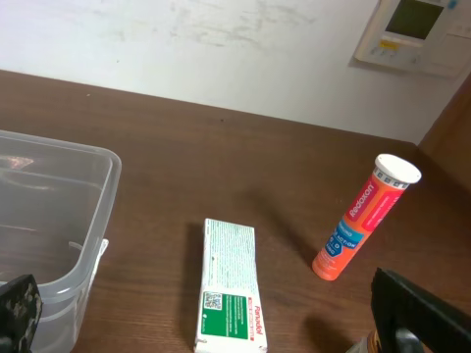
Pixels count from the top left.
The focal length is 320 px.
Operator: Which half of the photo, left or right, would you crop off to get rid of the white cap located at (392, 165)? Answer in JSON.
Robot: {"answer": "right"}
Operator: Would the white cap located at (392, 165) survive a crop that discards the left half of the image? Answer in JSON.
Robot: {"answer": "yes"}
